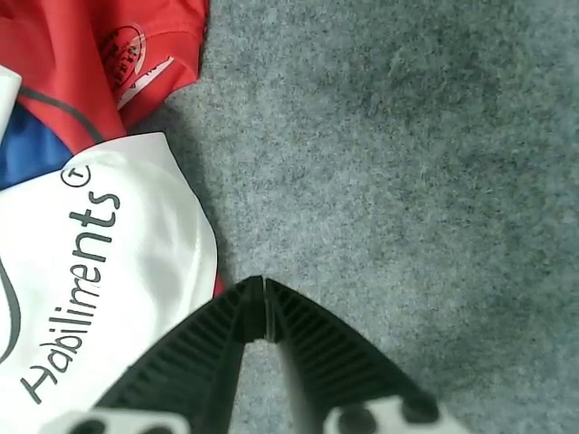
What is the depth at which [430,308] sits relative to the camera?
24.0 cm

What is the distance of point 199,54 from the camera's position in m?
0.209

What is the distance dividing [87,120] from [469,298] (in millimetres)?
219

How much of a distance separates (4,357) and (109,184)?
9.3cm

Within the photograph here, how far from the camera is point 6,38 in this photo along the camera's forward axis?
0.176m

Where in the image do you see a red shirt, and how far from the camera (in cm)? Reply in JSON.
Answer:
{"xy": [99, 54], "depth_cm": 18.9}

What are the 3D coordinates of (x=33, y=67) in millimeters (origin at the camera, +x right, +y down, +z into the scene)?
(-106, -62, 169)

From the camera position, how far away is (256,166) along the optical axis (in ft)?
0.732

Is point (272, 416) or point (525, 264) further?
point (272, 416)

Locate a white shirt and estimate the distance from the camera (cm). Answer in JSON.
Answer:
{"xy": [90, 271], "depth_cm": 17.5}

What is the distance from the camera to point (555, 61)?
204 mm

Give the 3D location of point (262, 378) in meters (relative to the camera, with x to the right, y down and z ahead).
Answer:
(-0.016, 0.100, 0.255)

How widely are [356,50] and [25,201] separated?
0.545 ft

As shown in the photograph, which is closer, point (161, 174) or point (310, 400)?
point (310, 400)

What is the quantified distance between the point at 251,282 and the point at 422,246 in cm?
13.4

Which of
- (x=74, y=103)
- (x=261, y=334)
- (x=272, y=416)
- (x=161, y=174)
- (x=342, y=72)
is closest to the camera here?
(x=261, y=334)

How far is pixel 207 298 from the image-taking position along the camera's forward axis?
0.709ft

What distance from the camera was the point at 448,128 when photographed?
215mm

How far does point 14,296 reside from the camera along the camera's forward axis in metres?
0.173
